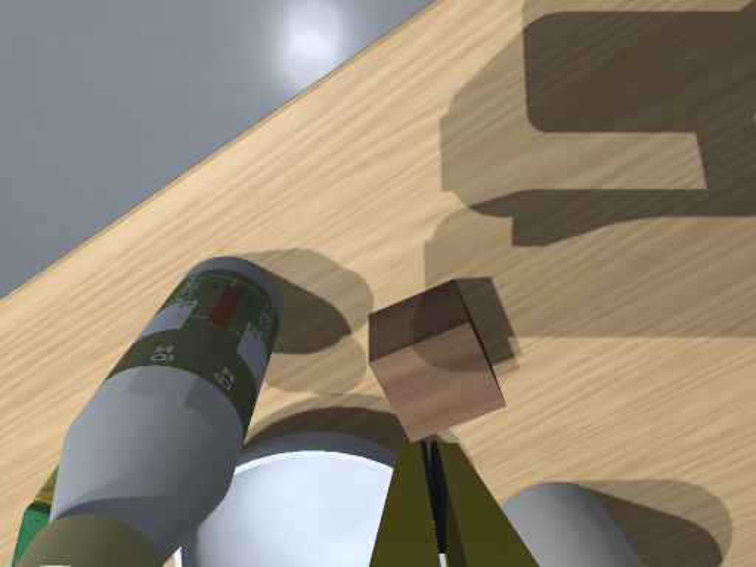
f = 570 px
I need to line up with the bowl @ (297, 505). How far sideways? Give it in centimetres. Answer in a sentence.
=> With respect to the gripper tips, the lateral displacement of the bowl @ (297, 505) is 5.4 centimetres to the left.
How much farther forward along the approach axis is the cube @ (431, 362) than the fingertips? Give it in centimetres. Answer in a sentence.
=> The fingertips would draw even with the cube @ (431, 362) after a forward move of 10.0 centimetres.
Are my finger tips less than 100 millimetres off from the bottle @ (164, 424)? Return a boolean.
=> True
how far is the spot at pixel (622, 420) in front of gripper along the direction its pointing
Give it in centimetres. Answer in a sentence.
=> The forward offset of the spot at pixel (622, 420) from the gripper's fingertips along the tool axis is 15.6 centimetres.
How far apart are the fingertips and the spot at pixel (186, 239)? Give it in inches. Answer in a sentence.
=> Right now, the spot at pixel (186, 239) is 6.5 inches from the gripper tips.
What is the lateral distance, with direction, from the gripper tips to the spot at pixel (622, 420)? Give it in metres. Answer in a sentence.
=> Compared with the fingertips, the spot at pixel (622, 420) sits off to the side by 0.111 metres to the right.
